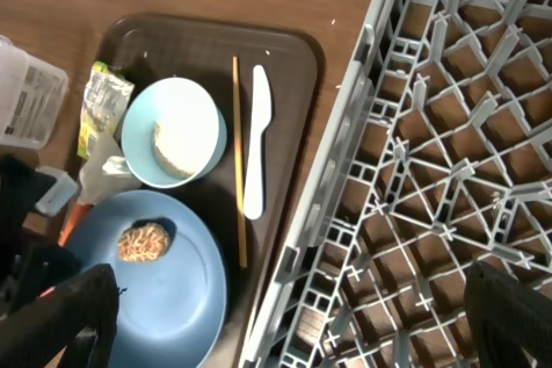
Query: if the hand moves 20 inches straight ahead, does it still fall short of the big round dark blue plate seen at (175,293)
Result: No
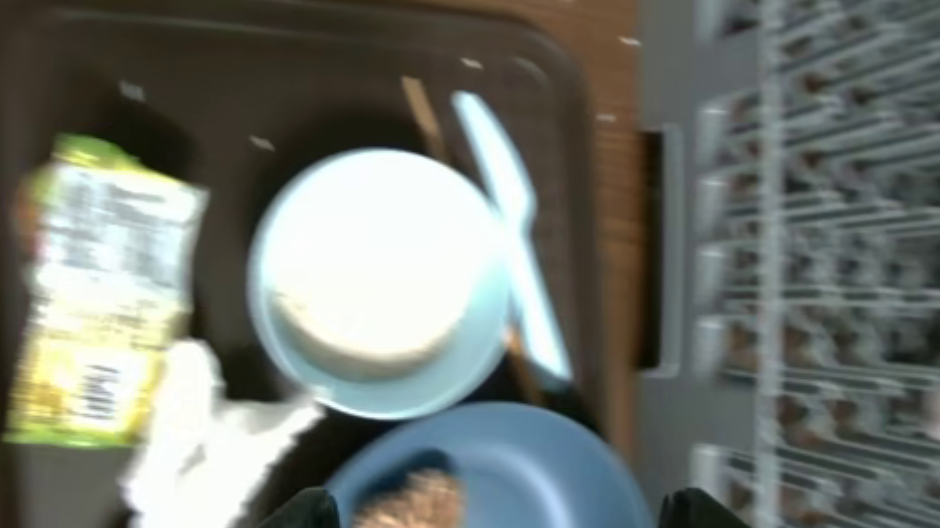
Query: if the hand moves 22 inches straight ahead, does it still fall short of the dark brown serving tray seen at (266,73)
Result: No
